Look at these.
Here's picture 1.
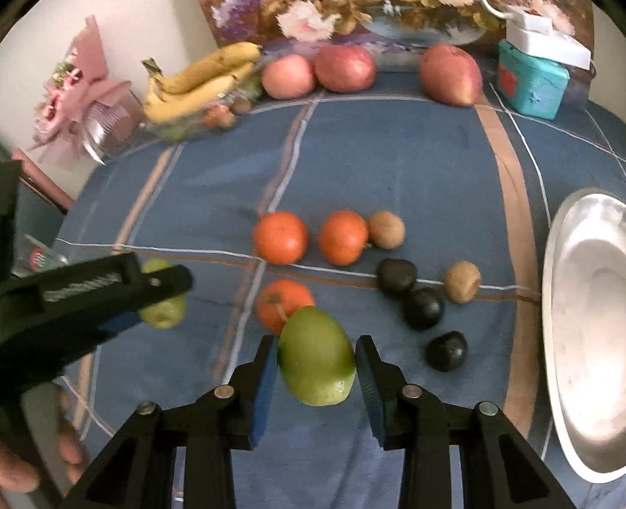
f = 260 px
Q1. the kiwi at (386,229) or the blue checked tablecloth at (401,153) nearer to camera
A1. Pretty sure it's the kiwi.

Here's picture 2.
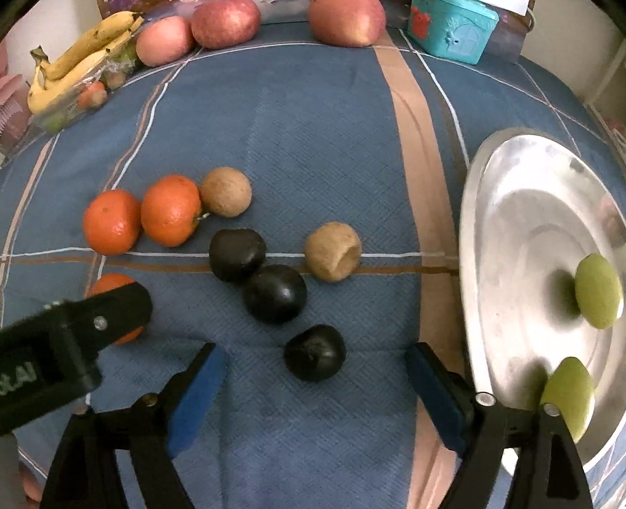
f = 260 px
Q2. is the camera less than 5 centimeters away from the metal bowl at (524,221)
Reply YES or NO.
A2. NO

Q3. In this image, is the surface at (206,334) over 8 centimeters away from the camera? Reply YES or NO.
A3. YES

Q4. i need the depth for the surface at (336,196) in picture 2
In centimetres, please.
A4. 13.0 centimeters or so.

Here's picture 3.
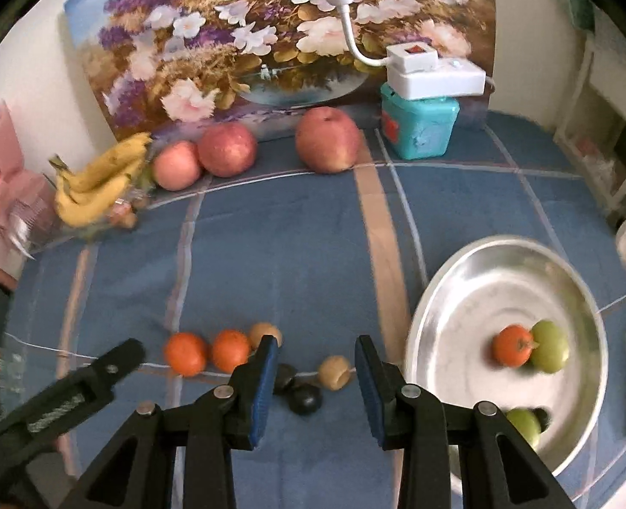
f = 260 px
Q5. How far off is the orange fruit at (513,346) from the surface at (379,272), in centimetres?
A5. ~13.0 centimeters

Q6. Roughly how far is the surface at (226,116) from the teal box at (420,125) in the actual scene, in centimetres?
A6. Roughly 24.5 centimeters.

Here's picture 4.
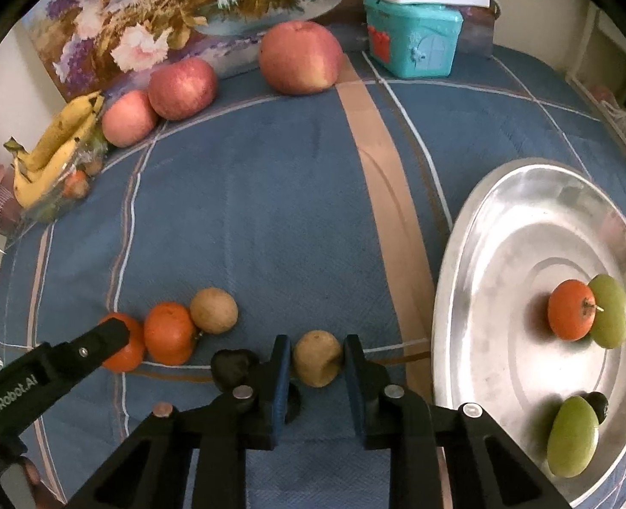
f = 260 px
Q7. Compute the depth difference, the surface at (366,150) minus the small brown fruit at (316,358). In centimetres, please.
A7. The surface at (366,150) sits 5.1 centimeters further back.

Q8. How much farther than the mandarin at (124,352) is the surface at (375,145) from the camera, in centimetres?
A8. The surface at (375,145) sits 4.2 centimeters further back.

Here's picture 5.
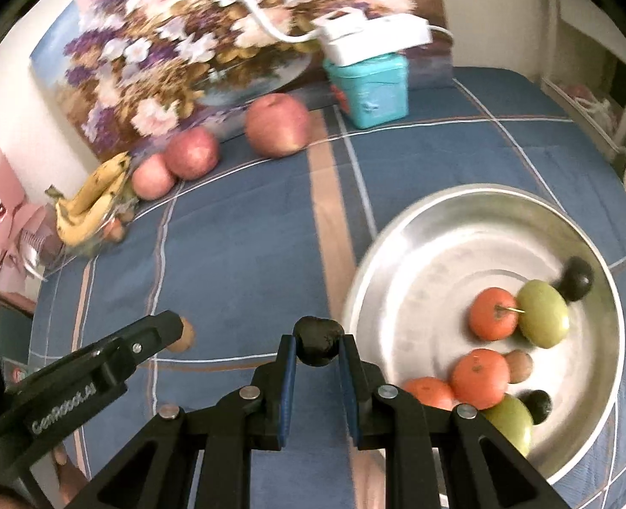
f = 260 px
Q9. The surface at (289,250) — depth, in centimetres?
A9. Its depth is about 21.8 centimeters.

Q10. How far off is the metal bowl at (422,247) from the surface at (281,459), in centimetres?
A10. About 18.6 centimeters apart.

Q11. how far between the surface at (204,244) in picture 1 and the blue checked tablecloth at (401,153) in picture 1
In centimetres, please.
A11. Somewhere around 19.1 centimeters.

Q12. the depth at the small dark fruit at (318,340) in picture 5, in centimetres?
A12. I'd estimate 10.8 centimeters.

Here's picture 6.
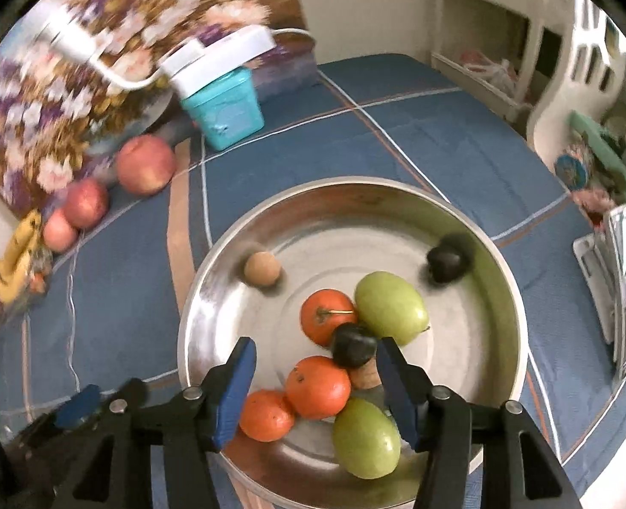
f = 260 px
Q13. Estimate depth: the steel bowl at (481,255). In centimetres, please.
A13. 14.9 centimeters.

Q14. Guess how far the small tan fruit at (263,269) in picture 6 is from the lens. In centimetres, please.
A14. Roughly 18.3 centimeters from the viewpoint.

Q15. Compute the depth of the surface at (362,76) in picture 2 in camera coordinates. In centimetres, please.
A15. Roughly 16.2 centimeters from the viewpoint.

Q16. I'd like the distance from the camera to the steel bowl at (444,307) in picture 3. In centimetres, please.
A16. I'd say 18.8 centimeters.

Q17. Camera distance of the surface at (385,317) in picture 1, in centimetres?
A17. Roughly 15.5 centimeters from the viewpoint.

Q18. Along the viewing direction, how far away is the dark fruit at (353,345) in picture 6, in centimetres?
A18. Looks like 12.8 centimeters.

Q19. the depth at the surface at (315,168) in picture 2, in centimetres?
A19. 13.6 centimeters.

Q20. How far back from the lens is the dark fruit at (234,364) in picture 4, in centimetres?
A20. Estimated at 11.3 centimeters.

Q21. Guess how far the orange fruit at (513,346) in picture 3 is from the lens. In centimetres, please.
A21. Looks like 14.8 centimeters.

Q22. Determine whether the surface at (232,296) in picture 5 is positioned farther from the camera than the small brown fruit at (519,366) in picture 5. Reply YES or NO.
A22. YES

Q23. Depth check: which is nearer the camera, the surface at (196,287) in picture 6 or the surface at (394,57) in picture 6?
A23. The surface at (196,287) in picture 6 is nearer the lens.

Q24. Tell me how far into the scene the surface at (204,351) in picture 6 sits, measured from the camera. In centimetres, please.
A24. About 15.7 centimeters.

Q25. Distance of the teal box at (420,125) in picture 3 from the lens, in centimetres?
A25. The depth is 24.2 centimeters.

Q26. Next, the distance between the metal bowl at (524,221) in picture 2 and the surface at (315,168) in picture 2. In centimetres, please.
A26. Close to 13.5 centimeters.

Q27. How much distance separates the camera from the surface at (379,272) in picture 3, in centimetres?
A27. 21.6 centimeters, roughly.

